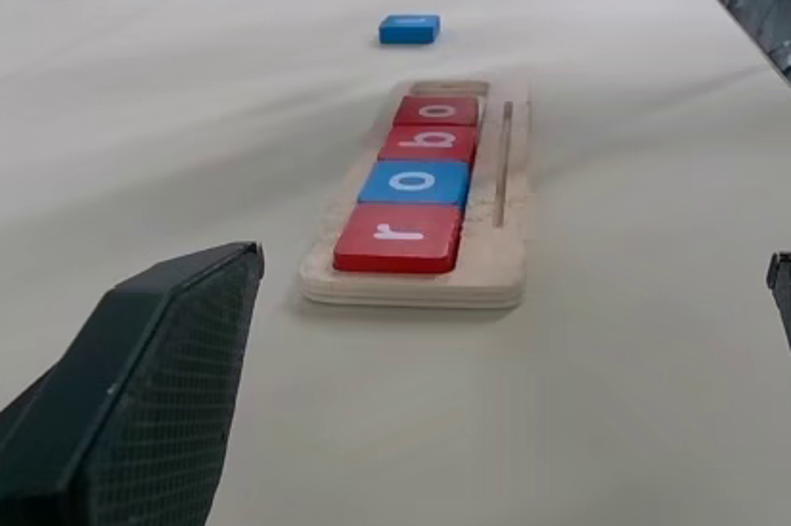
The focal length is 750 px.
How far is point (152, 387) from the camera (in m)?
0.067
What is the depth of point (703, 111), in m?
0.312
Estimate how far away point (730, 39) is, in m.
0.408
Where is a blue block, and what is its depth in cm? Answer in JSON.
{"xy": [399, 180], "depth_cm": 23.9}
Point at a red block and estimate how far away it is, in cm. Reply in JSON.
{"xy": [385, 238], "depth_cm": 20.7}
